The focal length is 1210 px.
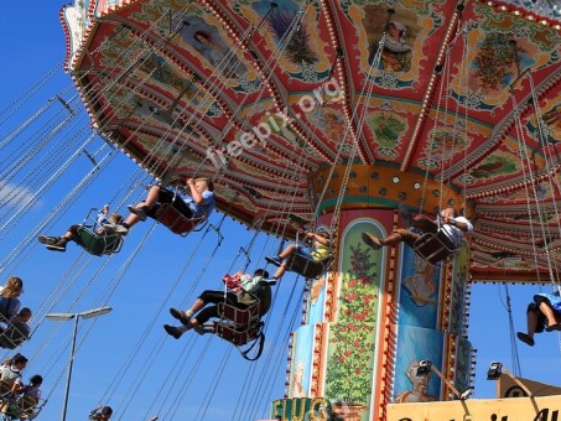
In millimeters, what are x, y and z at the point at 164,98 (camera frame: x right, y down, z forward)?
(-1720, -1656, 17910)

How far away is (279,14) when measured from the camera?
1540cm

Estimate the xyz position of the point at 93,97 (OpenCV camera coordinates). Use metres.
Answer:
(-2.83, -1.71, 18.34)

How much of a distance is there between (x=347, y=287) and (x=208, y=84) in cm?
347

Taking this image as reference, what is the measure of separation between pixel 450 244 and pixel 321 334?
3.01 m

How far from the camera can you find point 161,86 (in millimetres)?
17686

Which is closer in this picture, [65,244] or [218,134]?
[65,244]

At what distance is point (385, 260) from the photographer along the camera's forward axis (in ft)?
55.3

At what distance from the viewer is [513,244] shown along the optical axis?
20040 millimetres

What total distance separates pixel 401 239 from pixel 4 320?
5028 mm

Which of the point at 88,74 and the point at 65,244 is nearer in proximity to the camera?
the point at 65,244

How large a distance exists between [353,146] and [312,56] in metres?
1.72

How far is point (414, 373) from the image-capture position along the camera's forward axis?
16185 millimetres

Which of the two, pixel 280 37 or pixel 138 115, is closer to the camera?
pixel 280 37

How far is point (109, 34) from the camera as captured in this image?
16955 millimetres

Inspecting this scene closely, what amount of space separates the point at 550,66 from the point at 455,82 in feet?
4.22

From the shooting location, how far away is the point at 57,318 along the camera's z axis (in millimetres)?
21921

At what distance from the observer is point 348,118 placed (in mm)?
16605

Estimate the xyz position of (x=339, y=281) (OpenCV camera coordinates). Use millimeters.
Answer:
(825, 986, 16848)

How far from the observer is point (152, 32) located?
54.2 ft

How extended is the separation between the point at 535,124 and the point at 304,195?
14.6 ft
